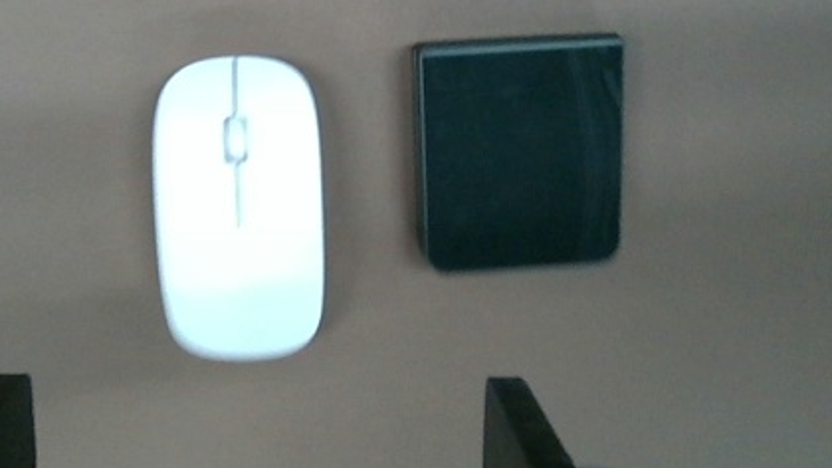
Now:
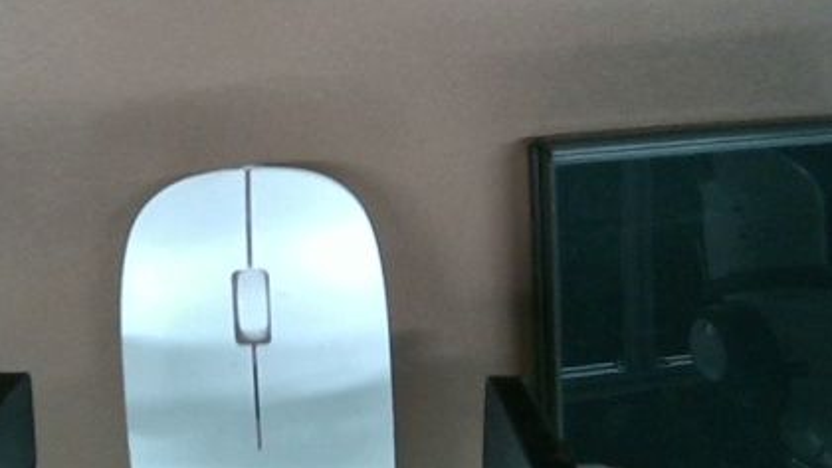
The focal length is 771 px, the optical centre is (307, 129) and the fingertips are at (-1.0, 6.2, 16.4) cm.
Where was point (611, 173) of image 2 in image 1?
[458, 62]
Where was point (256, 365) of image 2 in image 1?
[238, 175]
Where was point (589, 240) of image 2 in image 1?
[443, 104]
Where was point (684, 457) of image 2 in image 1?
[504, 240]
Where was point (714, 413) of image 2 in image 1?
[523, 215]
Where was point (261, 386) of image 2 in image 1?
[241, 188]
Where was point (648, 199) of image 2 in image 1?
[482, 79]
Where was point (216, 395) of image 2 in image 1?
[213, 196]
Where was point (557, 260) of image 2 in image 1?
[423, 118]
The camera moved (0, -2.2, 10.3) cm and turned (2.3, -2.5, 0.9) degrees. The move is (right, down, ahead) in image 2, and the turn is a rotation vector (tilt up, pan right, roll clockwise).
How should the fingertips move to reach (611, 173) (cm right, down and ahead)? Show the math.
Same point in image 1: (458, 62)
Lens distortion: small
Corrected for the turn = (458, 62) rotated by (-2.3, 2.5, -0.9) degrees = (492, 90)
Shift in x = 492 - 611 = -119 px
Pixels from centre = 492 - 307 = 185 px
Depth = (focal length * move right - pixels from centre * move ahead) / shift = (771 * 0 - 185 * 10.3) / (-119) = (0 - 1905.5) / (-119) = -1905.5 / (-119) = 16.0 cm
Right of the camera = (x - centre x) * depth / focal length = (611 - 307) * 16.0 / 771 = 6.3 cm
Down from the camera = (y - centre y) * depth / focal length = (173 - 129) * 16.0 / 771 = 0.9 cm
From the fingertips = (right, down, depth) - fingertips = (6.3, 0.9, 16.0) - (-1.0, 6.2, 16.4) = (7.3, -5.3, -0.4) cm
Would closing now pinch that exact spot? no
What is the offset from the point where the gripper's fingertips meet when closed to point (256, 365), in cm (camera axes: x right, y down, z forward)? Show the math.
Same point in image 1: (238, 175)
Lens distortion: small
Corrected for the turn = (238, 175) rotated by (-2.3, 2.5, -0.9) degrees = (273, 207)
Shift in y = 207 - 365 = -158 px
Pixels from centre = 207 - 129 = 78 px
Depth = (focal length * move down - pixels from centre * move ahead) / shift = (771 * (-2.2) - 78 * 10.3) / (-158) = (-1696.2 - 803.4) / (-158) = -2499.6 / (-158) = 15.8 cm
Right of the camera = (x - centre x) * depth / focal length = (256 - 307) * 15.8 / 771 = -1.0 cm
Down from the camera = (y - centre y) * depth / focal length = (365 - 129) * 15.8 / 771 = 4.8 cm
From the fingertips = (right, down, depth) - fingertips = (-1.0, 4.8, 15.8) - (-1.0, 6.2, 16.4) = (0.0, -1.4, -0.6) cm
Would closing now pinch that exact spot? maybe
